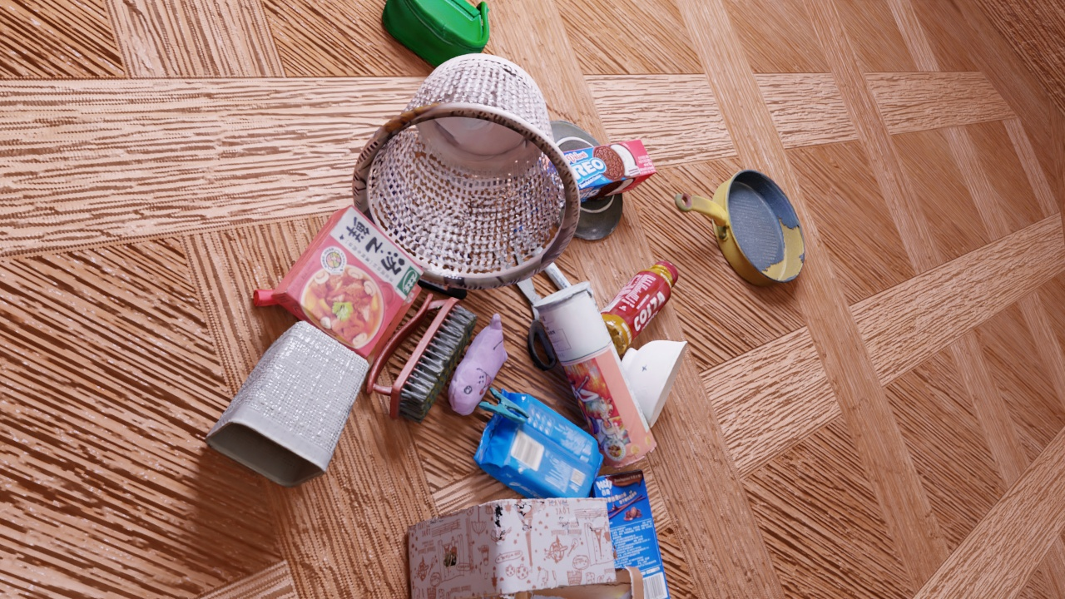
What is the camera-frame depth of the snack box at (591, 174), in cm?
99.3
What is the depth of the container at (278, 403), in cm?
68.1
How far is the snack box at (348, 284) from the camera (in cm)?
75.7
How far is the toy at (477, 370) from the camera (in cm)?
83.1
